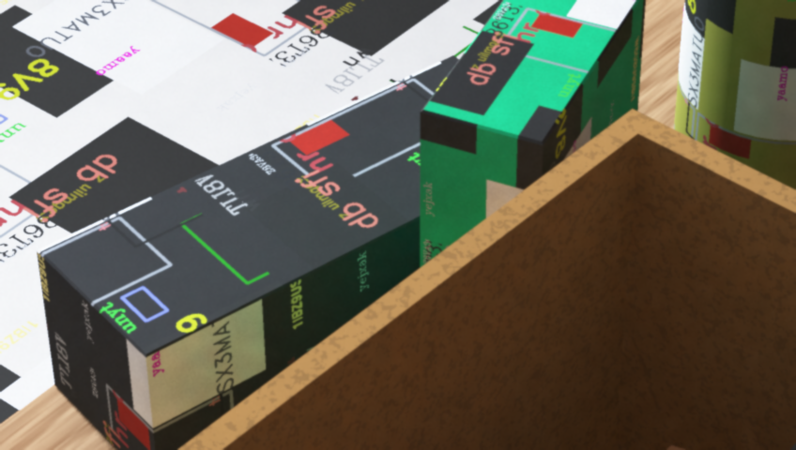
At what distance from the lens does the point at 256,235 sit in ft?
2.837

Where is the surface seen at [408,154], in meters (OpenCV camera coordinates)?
(0.004, -0.026, 0.900)

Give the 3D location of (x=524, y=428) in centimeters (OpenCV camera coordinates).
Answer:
(4.0, 6.5, 77.2)

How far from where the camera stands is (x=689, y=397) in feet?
2.594

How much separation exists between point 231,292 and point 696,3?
198mm

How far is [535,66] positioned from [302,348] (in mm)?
160

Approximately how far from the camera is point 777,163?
2.909ft

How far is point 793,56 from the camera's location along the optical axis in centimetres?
85.5

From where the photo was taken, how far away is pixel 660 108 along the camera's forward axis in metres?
1.033

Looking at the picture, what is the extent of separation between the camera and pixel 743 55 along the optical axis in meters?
0.862

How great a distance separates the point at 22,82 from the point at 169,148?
18.5cm

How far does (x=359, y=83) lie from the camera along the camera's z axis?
235.5 centimetres

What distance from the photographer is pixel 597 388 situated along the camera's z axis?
2.626 feet

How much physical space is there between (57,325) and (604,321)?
0.694 feet

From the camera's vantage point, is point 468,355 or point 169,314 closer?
point 468,355

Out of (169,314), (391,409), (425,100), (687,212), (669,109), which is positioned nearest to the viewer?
(391,409)

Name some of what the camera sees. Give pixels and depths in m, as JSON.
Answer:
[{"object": "box", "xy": [236, 270], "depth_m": 0.850}]

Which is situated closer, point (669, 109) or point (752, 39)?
point (752, 39)
